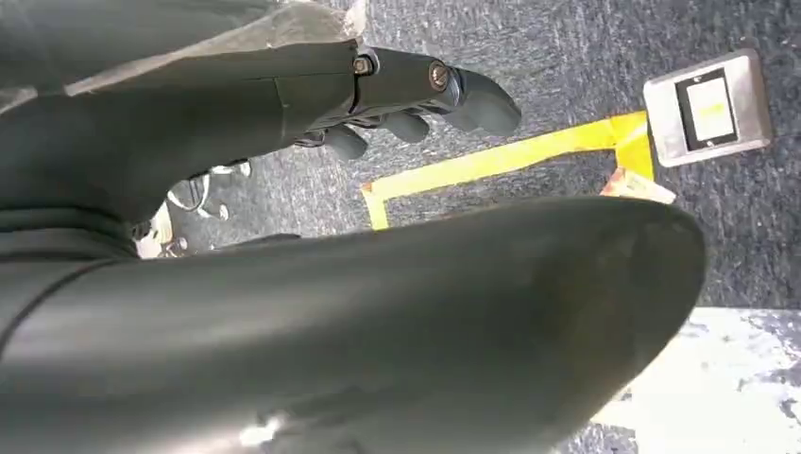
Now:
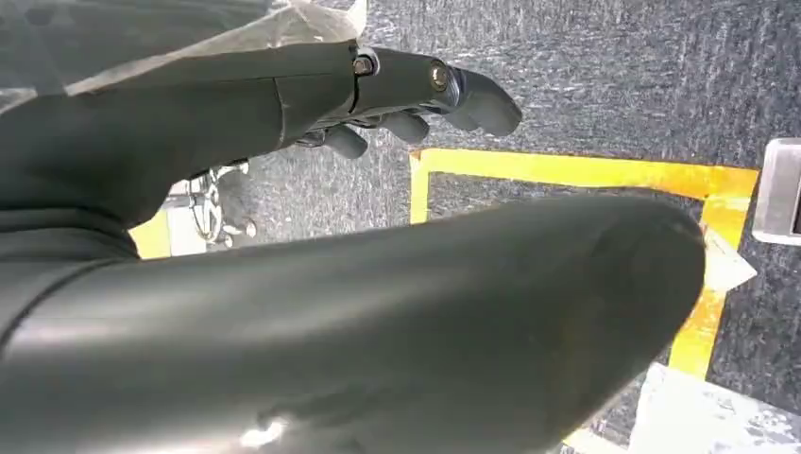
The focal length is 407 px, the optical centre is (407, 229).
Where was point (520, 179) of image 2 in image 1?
[463, 180]
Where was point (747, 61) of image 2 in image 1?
[605, 29]
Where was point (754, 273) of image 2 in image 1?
[674, 196]
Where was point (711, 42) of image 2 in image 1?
[574, 23]
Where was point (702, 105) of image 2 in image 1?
[585, 73]
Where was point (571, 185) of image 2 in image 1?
[507, 171]
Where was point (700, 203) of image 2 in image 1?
[612, 152]
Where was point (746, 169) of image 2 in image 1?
[636, 112]
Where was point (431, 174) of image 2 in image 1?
[385, 202]
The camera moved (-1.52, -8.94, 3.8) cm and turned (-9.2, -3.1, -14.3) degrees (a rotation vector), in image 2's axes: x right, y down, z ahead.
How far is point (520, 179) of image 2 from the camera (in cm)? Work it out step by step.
In image 1: (463, 180)
Lens distortion: small
Corrected for the turn = (463, 180) rotated by (9.2, 3.1, 14.3) degrees = (507, 131)
Disparity in y = 131 - 179 = -48 px
Pixels from centre = 131 - 229 = -98 px
Depth = (focal length × move down - pixels from centre × move ahead) / disparity = (407 × (-8.94) - (-98) × 3.8) / (-48) = (-3638.58 - (-372.4)) / (-48) = -3266.18 / (-48) = 68.0 cm
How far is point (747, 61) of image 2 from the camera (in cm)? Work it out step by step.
In image 1: (605, 29)
Lens distortion: small
Corrected for the turn = (605, 29) rotated by (9.2, 3.1, 14.3) degrees = (711, 0)
Disparity in y = 0 - 61 = -61 px
Pixels from centre = 0 - 229 = -229 px
Depth = (focal length × move down - pixels from centre × move ahead) / disparity = (407 × (-8.94) - (-229) × 3.8) / (-61) = (-3638.58 - (-870.2)) / (-61) = -2768.38 / (-61) = 45.4 cm
